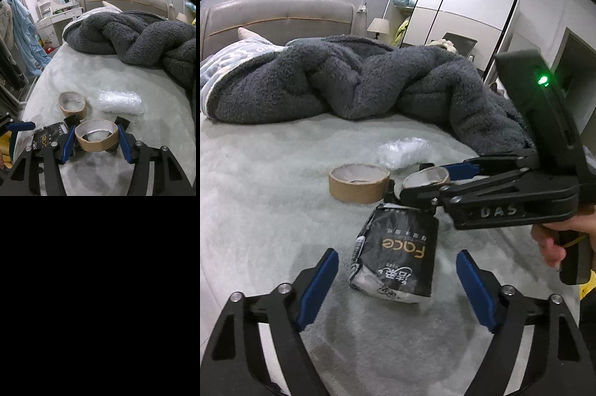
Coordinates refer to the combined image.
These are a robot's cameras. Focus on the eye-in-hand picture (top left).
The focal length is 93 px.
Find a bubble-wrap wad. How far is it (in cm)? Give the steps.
Pixel: (120, 104)
Endpoints: (119, 113), (121, 92)
Size in pixels = sqrt((121 - 119)^2 + (113 - 92)^2) = 21 px
Actual size ≈ 3.0 cm
Depth = focal length * actual size / size in pixels = 93 * 3.0 / 21 = 13.3 cm
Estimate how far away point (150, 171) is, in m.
0.086
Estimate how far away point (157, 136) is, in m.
0.113
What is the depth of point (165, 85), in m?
0.166
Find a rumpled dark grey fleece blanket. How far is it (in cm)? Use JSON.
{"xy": [149, 42], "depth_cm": 14.2}
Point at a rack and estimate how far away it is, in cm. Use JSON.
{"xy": [23, 102], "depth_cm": 70.2}
